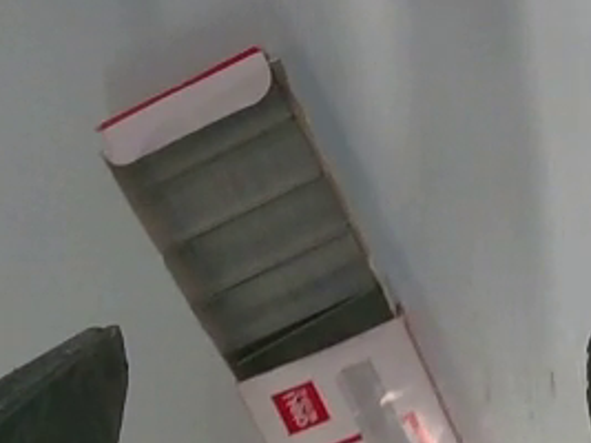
> How far is the point at (324, 162) located from the point at (510, 213)? Answer in m. Round it.
0.04 m.
> depth from camera for the point at (589, 291)
Answer in m. Round it.
0.19 m.
> In this photo, does the point at (324, 162) lie less than 0.3 m from the point the shot was taken from? True or false?
True.
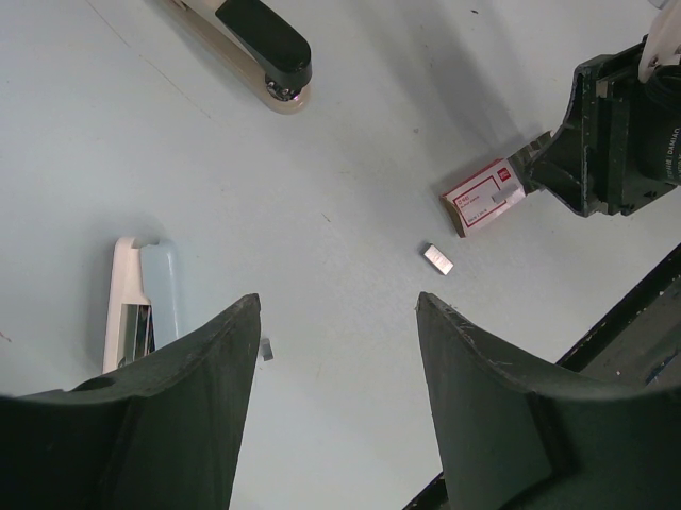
> How far is the point at (504, 219) located from the point at (326, 192)? Answer in m. Round it.
0.16 m.
> depth from camera for the point at (379, 206)
Answer in m. Round it.
0.34 m.
> In this photo, does the point at (526, 74) lie less than 0.28 m from the point the shot was taken from? True or false?
False.
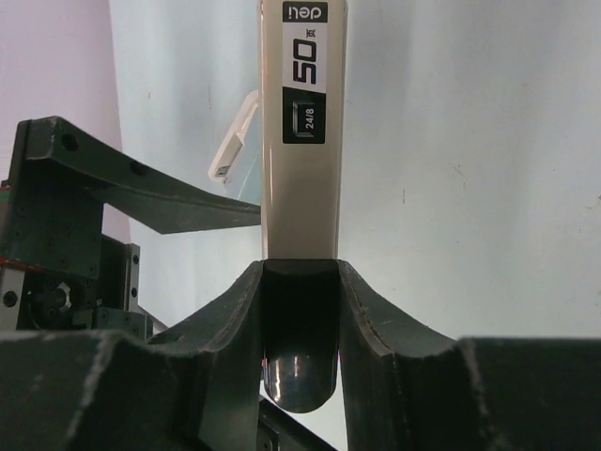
> How far is the point at (315, 91) located from the point at (591, 190)? Answer in m. Round it.
0.15 m.
> depth from camera for the point at (326, 238)
Answer in m. Round it.
0.12 m.
> In this photo, does the point at (591, 190) lie less than 0.07 m from the point the shot was taken from? True or false?
False.
